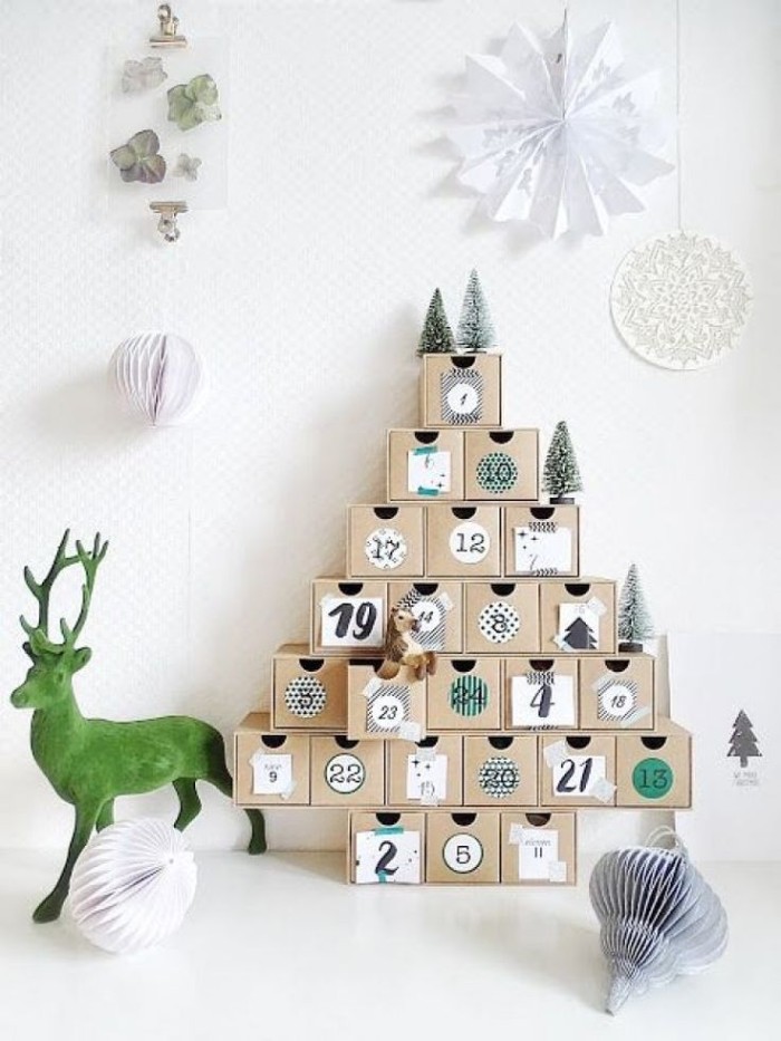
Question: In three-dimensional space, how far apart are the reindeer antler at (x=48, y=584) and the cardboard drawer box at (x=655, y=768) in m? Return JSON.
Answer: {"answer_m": 0.496}

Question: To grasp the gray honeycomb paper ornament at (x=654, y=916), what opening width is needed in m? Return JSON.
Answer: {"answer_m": 0.089}

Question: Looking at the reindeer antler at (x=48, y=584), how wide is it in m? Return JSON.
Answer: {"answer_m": 0.055}

